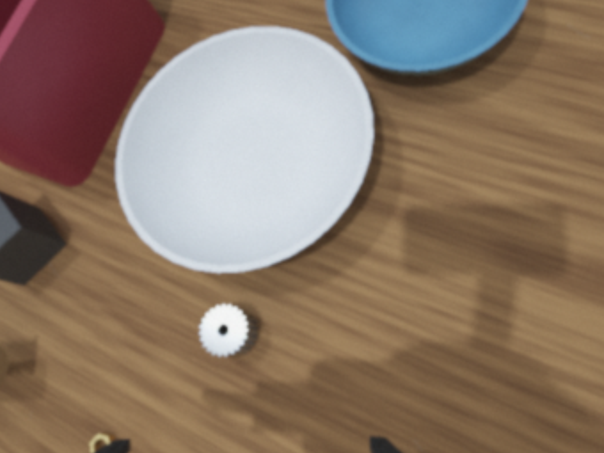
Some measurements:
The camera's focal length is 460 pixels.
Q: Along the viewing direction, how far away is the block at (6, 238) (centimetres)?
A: Approximately 22.5 centimetres.
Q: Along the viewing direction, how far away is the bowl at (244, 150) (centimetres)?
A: Approximately 24.1 centimetres.
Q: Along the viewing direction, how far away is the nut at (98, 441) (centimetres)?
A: Approximately 21.3 centimetres.
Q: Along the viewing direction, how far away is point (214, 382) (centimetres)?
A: Approximately 21.1 centimetres.
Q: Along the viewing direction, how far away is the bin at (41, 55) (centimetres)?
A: Approximately 21.9 centimetres.
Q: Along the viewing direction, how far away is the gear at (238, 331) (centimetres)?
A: Approximately 19.9 centimetres.
